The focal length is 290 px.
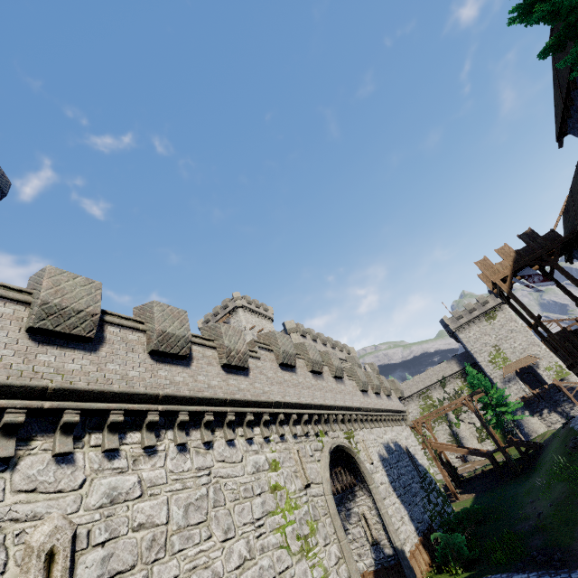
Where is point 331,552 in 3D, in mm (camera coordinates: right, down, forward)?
(1585, 9729, 10680)

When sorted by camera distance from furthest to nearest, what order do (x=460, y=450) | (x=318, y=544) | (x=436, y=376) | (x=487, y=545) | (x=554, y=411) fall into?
1. (x=436, y=376)
2. (x=554, y=411)
3. (x=460, y=450)
4. (x=487, y=545)
5. (x=318, y=544)

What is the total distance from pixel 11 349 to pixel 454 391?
64.5 m

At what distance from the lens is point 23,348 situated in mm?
6418

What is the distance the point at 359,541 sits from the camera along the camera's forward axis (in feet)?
50.2

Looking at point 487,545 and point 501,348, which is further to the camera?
point 501,348

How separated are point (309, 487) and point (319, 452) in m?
2.08

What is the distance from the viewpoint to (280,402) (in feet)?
41.8

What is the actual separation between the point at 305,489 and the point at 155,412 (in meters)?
7.21

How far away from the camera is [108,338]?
8180mm

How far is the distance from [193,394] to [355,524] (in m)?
13.2

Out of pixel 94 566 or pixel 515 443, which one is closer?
pixel 94 566

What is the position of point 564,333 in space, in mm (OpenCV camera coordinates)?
(20571, 3333, 21547)

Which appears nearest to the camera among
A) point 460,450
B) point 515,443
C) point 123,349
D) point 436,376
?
point 123,349

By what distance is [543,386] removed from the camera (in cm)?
4691

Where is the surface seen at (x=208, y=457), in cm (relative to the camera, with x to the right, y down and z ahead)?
(-252, 525, 901)

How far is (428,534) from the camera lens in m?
17.4

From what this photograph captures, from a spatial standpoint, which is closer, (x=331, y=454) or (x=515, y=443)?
(x=331, y=454)

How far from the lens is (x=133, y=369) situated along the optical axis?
8.20 metres

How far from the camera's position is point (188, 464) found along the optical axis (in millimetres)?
8367

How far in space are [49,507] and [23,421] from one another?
1740mm

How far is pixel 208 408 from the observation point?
9562 mm

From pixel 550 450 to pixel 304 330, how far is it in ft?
86.0
